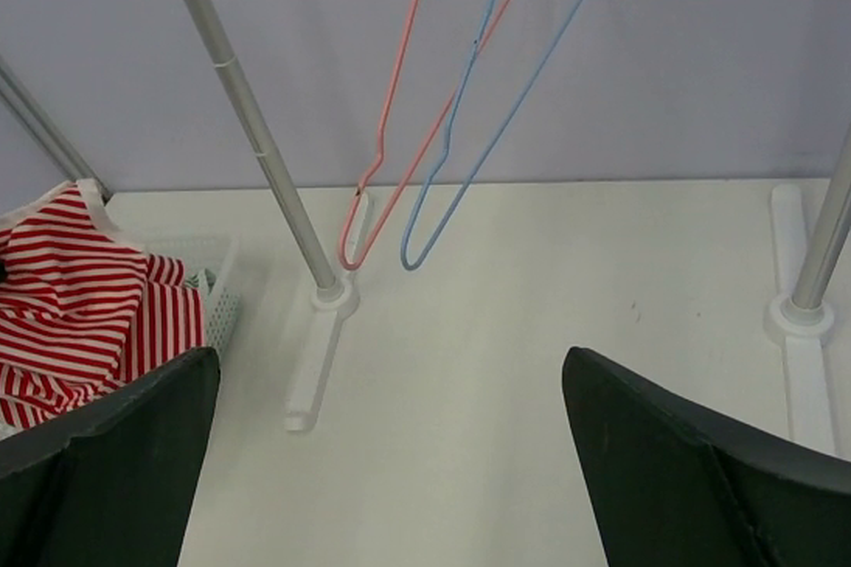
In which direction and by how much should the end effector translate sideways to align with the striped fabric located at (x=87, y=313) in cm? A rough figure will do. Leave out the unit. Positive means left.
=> +23
